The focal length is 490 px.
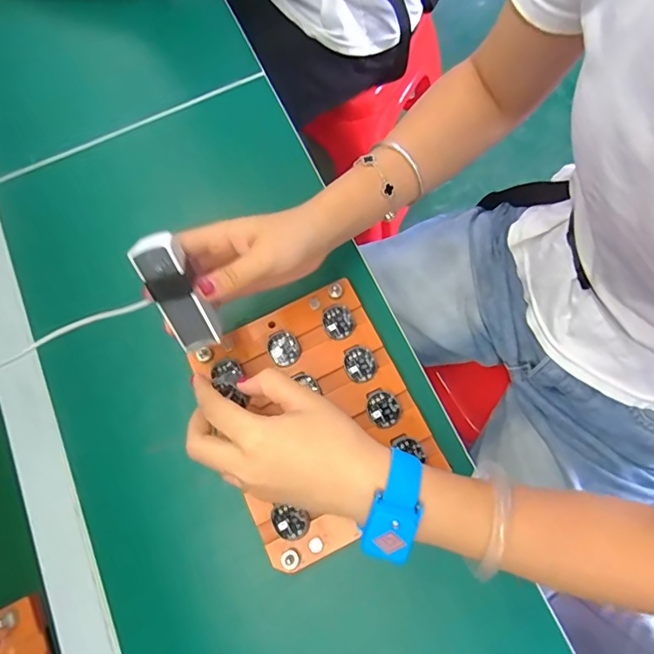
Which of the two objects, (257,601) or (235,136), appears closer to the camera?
(257,601)

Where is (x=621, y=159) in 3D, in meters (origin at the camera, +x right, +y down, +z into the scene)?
(0.155, -0.088, 0.254)

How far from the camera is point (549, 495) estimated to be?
30.4cm

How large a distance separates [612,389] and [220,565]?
14.18 inches

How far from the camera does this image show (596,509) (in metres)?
0.29

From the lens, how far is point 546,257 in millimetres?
449

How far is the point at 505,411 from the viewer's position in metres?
0.58

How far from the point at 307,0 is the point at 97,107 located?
1.037ft

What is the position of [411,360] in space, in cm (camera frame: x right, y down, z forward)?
(7.1, 2.8, 41.2)

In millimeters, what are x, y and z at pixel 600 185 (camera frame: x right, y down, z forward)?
(156, -81, 277)

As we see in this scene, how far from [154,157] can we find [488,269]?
37.2 centimetres

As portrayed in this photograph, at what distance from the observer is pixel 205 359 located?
400 mm

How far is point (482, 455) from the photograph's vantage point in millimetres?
573

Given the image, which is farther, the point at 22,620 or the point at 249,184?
the point at 249,184

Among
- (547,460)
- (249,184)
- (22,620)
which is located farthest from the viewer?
(249,184)

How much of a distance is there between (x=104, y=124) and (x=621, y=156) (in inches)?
20.71

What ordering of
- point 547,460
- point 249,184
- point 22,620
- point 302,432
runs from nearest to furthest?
point 302,432
point 22,620
point 547,460
point 249,184

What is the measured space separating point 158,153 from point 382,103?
456 millimetres

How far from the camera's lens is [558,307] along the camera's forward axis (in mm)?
433

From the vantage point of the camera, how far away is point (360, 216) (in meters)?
0.38

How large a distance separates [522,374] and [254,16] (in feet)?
1.68

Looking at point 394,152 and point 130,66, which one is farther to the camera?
point 130,66

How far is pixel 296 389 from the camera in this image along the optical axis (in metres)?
0.31
